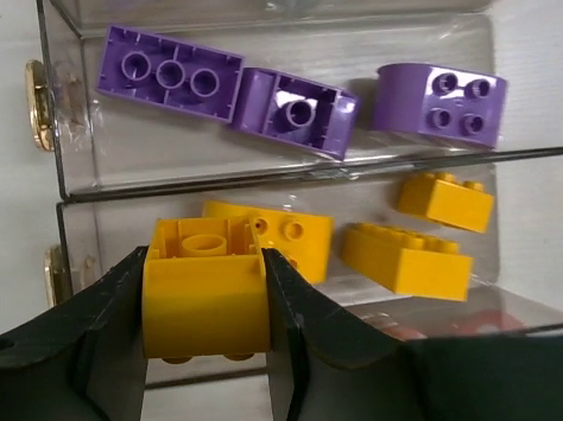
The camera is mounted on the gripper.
Prompt: To slide the yellow brick at pixel (409,262) away from the centre of the photo, which side of it should you push on, right or left?
Response: Left

Prompt: Would nudging the camera leftward bring the yellow brick at pixel (409,262) closer to the middle of the view?
Response: No

